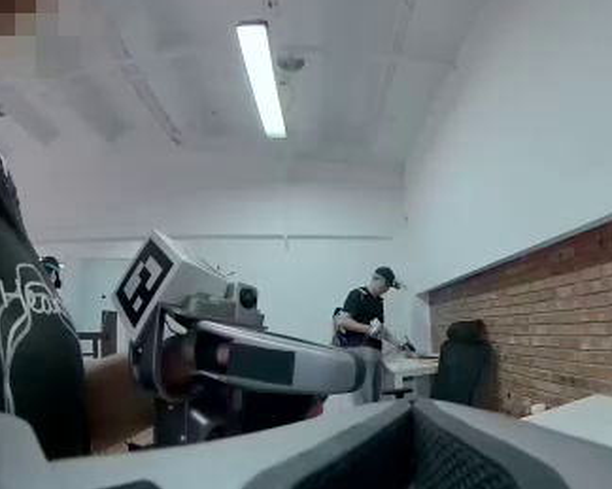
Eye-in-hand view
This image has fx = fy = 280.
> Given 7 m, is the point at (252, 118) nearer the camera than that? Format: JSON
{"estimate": true}
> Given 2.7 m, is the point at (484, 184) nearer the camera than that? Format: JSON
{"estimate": true}
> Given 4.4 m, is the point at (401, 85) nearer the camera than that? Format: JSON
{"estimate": true}
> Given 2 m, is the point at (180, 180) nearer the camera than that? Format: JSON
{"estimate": false}
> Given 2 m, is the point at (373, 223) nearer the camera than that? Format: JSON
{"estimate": false}
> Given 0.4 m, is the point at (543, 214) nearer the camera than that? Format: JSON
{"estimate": false}
